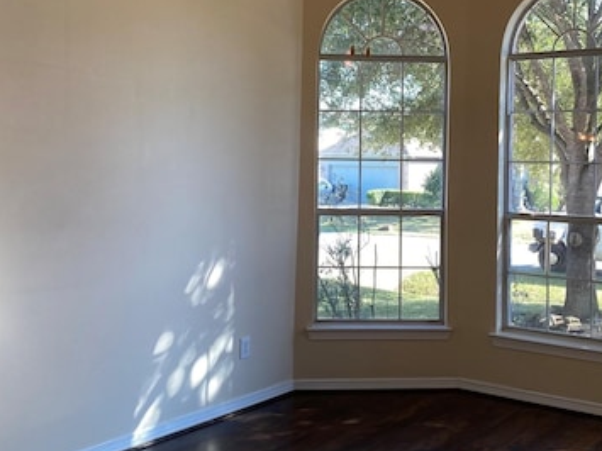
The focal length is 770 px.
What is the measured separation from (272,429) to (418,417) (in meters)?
0.82

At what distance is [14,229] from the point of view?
11.1ft

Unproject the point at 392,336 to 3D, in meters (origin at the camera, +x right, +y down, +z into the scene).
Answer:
(0.58, 0.70, 4.85)

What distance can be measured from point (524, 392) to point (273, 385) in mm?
1525

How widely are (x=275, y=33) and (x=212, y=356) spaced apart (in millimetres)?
1920

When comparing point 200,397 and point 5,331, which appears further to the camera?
point 200,397

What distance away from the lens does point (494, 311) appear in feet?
15.5

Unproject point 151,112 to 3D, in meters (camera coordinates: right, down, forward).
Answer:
(-0.75, -0.57, 3.91)

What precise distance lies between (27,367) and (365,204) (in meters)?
2.22

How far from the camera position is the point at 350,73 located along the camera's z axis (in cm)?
479

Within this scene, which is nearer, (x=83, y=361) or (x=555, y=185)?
(x=83, y=361)

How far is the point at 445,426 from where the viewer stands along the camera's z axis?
13.8 feet

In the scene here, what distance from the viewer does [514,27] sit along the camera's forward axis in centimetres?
456

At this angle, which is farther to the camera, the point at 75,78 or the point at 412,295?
the point at 412,295

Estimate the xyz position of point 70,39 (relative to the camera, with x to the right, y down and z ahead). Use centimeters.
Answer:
(-104, -84, 352)

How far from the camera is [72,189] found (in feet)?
11.8

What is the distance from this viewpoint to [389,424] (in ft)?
13.9

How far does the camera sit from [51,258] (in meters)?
3.53

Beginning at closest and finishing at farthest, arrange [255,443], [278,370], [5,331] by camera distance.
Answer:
[5,331] → [255,443] → [278,370]

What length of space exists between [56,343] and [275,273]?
1.49m

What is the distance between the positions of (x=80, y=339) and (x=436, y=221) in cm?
226

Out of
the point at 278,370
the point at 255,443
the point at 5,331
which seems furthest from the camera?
the point at 278,370

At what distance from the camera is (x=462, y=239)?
4763 mm
